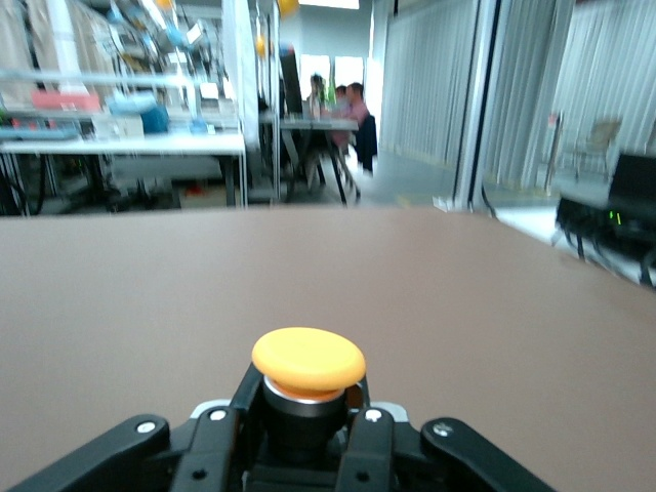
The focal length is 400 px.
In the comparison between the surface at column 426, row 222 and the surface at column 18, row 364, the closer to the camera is the surface at column 18, row 364.
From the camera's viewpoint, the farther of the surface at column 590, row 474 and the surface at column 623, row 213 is the surface at column 623, row 213.
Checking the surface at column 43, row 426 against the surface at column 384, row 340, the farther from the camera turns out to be the surface at column 384, row 340.
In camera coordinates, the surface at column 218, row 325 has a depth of 0.31 meters.
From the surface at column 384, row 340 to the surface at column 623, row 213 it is 0.40 meters.
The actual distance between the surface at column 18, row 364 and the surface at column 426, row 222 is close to 0.49 meters.
